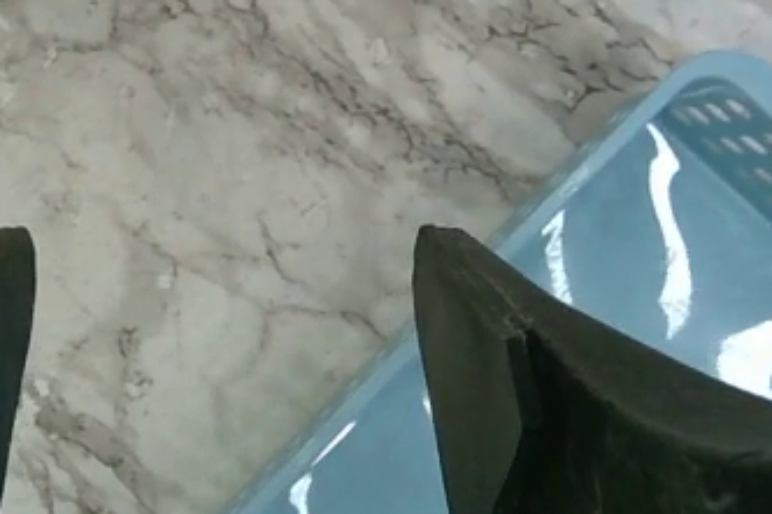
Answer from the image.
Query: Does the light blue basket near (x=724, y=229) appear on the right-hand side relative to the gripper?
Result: yes
